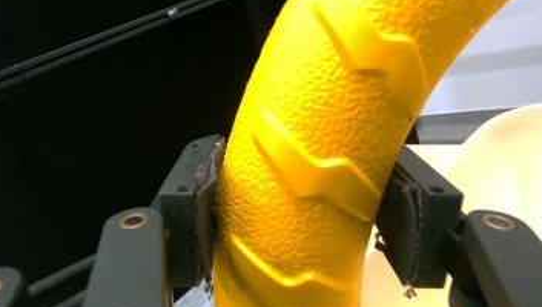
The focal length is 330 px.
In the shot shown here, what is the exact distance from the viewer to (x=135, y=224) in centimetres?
6.9

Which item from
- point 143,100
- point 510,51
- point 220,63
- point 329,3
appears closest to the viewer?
point 329,3

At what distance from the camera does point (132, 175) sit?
1.048 metres

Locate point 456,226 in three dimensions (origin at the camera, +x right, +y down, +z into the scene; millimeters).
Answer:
(41, 16, 74)

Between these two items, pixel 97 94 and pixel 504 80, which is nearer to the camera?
pixel 97 94

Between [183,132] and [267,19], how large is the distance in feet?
1.891

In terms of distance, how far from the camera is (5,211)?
852mm

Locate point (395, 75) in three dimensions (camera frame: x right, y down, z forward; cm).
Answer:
(2.4, -1.5, 6.5)

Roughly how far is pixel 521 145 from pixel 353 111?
223mm

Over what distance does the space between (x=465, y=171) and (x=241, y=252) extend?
19.1cm

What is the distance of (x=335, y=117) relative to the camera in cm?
6.6

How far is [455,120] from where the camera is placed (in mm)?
1651

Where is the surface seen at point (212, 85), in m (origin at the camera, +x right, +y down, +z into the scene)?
(-0.211, -0.247, 1.194)

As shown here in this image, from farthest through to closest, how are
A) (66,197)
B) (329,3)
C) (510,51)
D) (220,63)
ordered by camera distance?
1. (510,51)
2. (220,63)
3. (66,197)
4. (329,3)

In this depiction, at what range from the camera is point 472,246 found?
0.217ft

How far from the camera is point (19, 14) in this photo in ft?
2.670

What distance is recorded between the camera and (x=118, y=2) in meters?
0.974

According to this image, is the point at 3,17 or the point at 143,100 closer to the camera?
the point at 3,17

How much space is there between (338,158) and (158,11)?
1.060m

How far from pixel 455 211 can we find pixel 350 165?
0.084 feet

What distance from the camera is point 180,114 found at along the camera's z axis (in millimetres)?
1125

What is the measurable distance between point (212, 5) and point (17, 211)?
2.772ft
